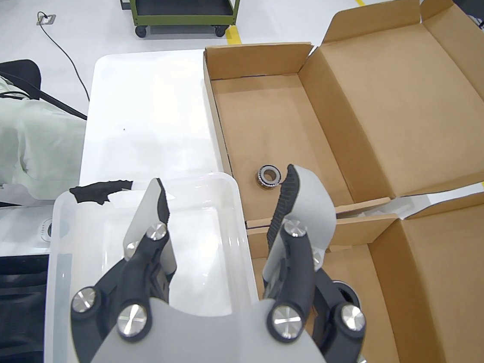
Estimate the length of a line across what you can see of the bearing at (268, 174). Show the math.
Actual size ≈ 3.9 cm
Endpoints: (268, 164), (268, 188)
Size in the image = 188 − 164 = 24 px
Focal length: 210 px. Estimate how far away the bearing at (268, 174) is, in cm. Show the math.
Depth = focal length × actual size / size in the image = 210 × 3.9 / 24 = 34.1 cm
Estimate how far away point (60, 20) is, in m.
1.332
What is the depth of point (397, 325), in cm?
24.6
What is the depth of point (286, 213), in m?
0.093
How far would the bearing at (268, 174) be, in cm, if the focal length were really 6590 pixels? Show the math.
Depth = focal length × actual size / size in the image = 6590 × 3.9 / 24 = 1070.9 cm
